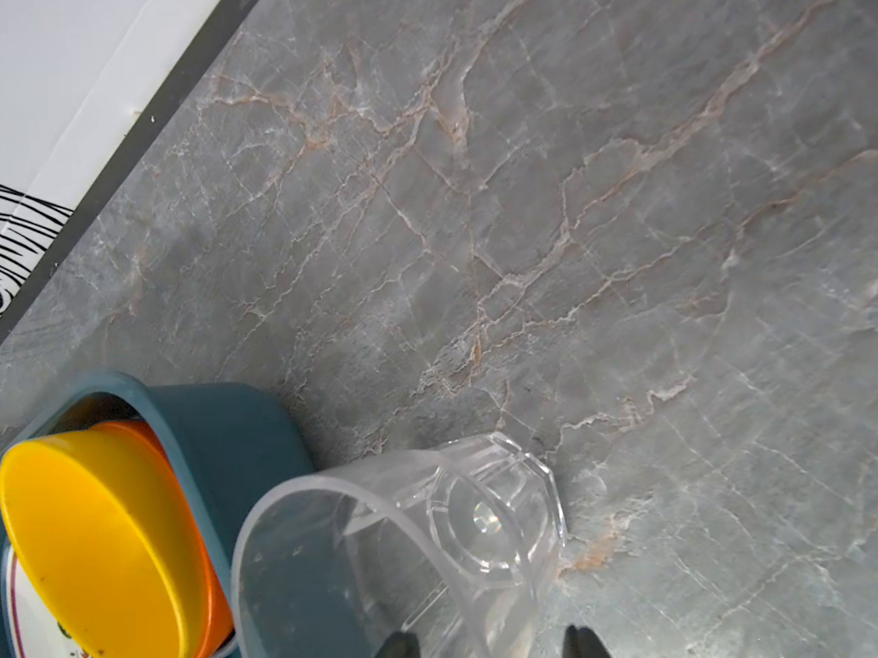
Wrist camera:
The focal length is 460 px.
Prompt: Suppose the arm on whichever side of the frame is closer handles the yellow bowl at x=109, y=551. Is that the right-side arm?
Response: no

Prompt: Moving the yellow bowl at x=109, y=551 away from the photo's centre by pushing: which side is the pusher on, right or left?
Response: right

